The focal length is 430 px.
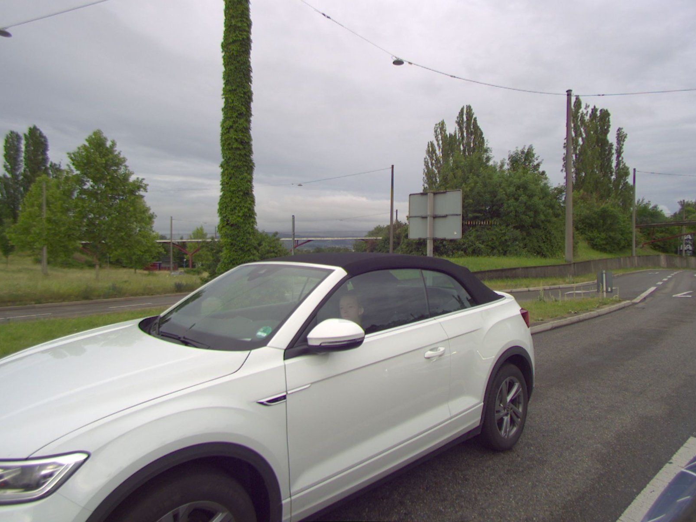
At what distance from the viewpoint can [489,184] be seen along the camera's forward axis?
32.7 metres

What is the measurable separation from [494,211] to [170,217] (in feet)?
196

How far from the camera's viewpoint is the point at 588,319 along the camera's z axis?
1101 cm

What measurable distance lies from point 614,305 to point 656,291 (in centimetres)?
902

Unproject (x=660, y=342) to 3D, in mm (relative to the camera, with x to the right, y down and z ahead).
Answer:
(5637, 1409, 7793)

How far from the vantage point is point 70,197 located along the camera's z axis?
28182mm

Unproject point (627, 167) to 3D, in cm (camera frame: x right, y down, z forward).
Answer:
(4182, -1345, 6439)

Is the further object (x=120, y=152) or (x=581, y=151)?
(x=581, y=151)

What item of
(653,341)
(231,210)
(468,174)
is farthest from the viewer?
(468,174)

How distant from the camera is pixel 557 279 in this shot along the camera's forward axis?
24505mm

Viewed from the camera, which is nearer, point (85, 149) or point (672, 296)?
point (672, 296)

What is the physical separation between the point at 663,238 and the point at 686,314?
215 feet

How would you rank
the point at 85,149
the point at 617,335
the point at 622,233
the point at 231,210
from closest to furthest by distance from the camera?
the point at 617,335, the point at 231,210, the point at 85,149, the point at 622,233

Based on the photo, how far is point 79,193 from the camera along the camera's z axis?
99.1 ft

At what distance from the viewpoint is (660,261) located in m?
61.2

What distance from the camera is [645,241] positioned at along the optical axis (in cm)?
5958

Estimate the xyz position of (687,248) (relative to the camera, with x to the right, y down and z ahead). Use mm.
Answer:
(59081, -2125, 75063)

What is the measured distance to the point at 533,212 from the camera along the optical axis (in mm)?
32142

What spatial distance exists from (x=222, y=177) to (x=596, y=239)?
43.5m

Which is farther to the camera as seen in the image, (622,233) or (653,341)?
(622,233)

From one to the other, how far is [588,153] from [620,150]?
438 inches

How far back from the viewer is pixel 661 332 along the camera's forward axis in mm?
8814

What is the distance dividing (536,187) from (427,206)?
21816 millimetres
